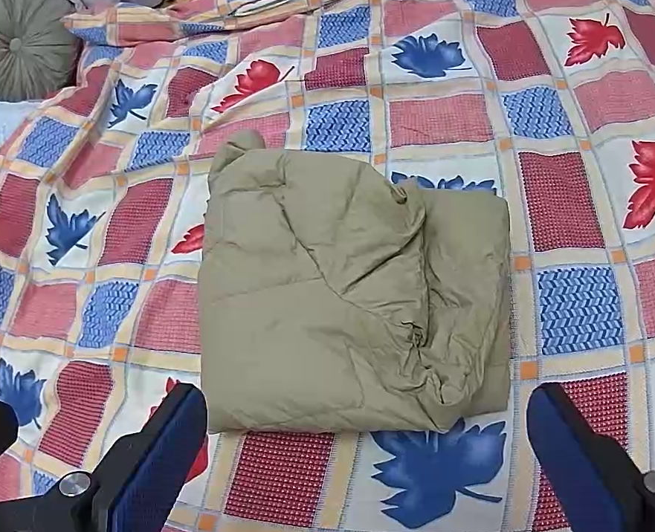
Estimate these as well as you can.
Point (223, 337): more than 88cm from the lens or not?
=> nope
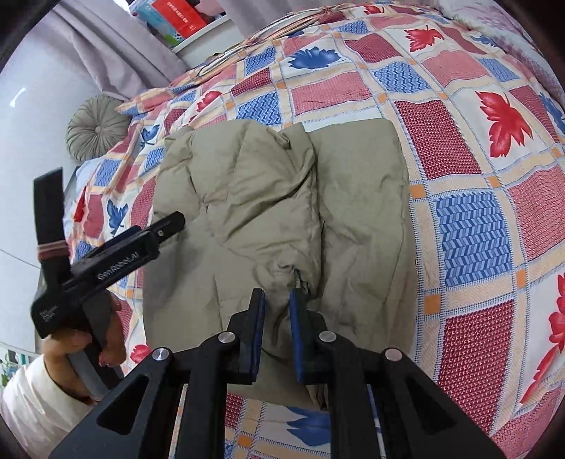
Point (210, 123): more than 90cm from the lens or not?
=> nope
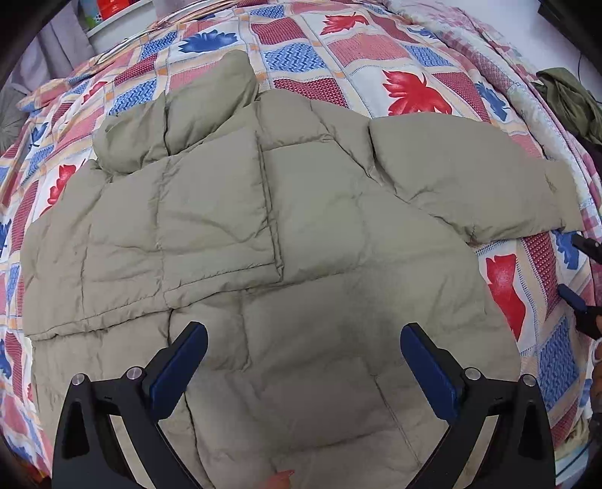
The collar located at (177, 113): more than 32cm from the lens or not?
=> nope
